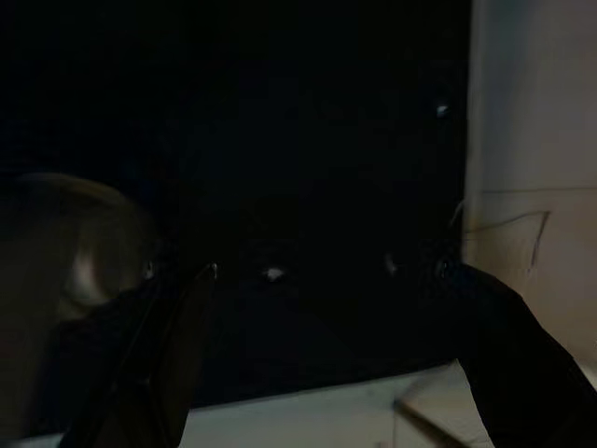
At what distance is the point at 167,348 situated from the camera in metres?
0.070

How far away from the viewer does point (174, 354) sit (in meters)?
0.075

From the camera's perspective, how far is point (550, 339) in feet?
0.241

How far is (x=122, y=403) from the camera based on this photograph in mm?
63

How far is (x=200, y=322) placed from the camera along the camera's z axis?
0.092 meters
